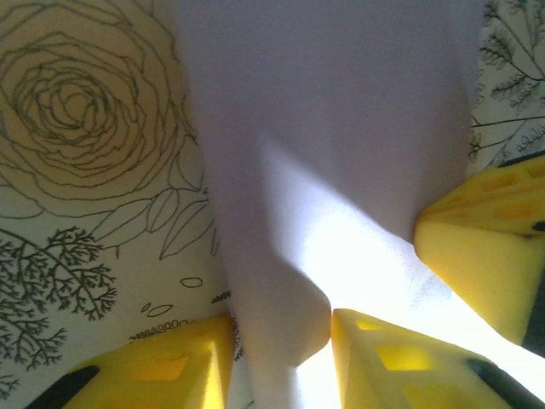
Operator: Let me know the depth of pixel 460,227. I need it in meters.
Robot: It's about 0.094 meters away.
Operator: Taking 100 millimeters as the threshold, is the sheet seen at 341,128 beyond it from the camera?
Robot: No.
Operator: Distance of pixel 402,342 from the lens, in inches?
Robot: That's 2.8 inches.
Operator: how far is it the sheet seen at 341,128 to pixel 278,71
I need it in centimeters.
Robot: 2.3 centimeters or so.
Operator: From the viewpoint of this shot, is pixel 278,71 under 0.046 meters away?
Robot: No.
